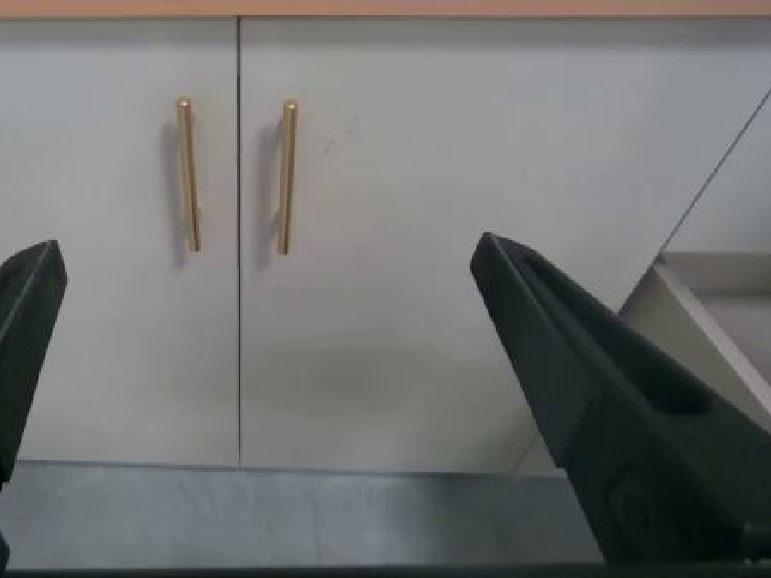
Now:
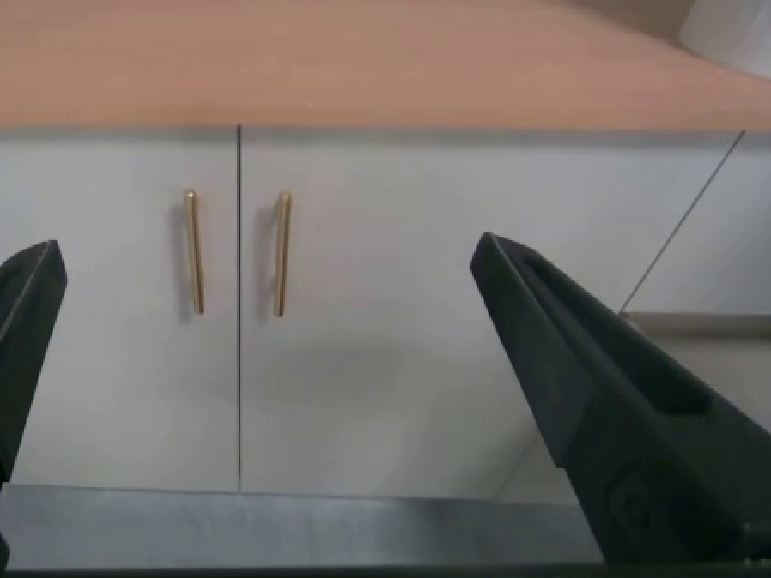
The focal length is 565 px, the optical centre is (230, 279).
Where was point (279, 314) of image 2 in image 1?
[283, 253]
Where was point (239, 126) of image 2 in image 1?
[239, 19]
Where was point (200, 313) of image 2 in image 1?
[196, 251]
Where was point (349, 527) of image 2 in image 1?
[356, 506]
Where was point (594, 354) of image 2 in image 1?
on the gripper
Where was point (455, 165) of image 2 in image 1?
[482, 70]
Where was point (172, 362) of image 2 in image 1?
[166, 315]
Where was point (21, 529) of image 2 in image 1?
[9, 508]
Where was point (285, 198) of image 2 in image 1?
[291, 107]
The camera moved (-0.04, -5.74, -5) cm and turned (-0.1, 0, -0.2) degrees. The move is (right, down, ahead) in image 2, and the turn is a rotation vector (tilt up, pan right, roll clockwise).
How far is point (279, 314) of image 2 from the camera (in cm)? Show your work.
Match in image 1: (283, 253)
Lens distortion: small
Without the rotation = (283, 253) rotated by (0.1, 0, 0.2) degrees = (283, 252)
Parallax in y = 252 - 314 = -62 px
Pixels from centre = 252 - 279 = -27 px
Depth = (focal length * move down - pixels from centre * move ahead) / parallax = (565 * (-5.74) - (-27) * (-5)) / (-62) = (-3243.1 - 135) / (-62) = -3378.1 / (-62) = 54.5 cm
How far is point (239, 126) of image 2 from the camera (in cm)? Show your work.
Match in image 1: (239, 19)
Lens distortion: small
Without the rotation = (239, 19) rotated by (0.1, 0, 0.2) degrees = (240, 18)
Parallax in y = 18 - 126 = -108 px
Pixels from centre = 18 - 279 = -261 px
Depth = (focal length * move down - pixels from centre * move ahead) / parallax = (565 * (-5.74) - (-261) * (-5)) / (-108) = (-3243.1 - 1305) / (-108) = -4548.1 / (-108) = 42.1 cm
